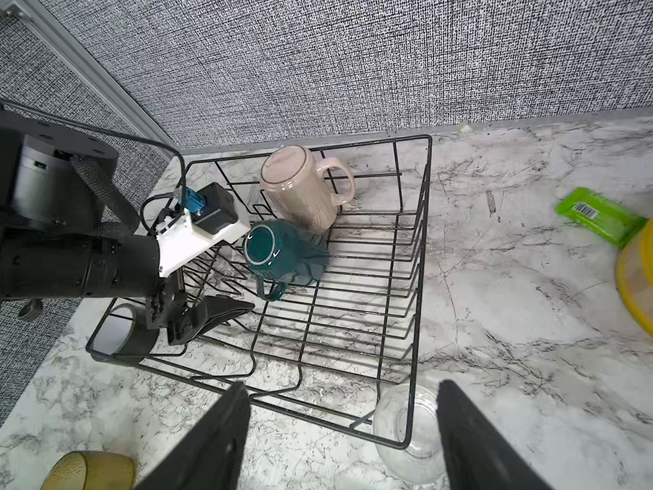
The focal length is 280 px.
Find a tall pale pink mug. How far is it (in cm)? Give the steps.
Pixel: (297, 189)
Edge pixels: (262, 164), (342, 204)
Size in pixels = √((342 - 262)² + (204 - 164)²) = 89 px
True size ≈ 13.6 cm
Distance from the camera = focal length × true size / size in pixels = 280 × 13.6 / 89 = 42.8 cm
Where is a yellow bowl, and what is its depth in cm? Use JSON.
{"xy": [634, 311], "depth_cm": 30.1}
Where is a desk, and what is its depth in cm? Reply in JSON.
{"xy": [535, 301], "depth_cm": 34.6}
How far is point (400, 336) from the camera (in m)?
0.38
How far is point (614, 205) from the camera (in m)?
0.36
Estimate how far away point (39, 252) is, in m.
0.20
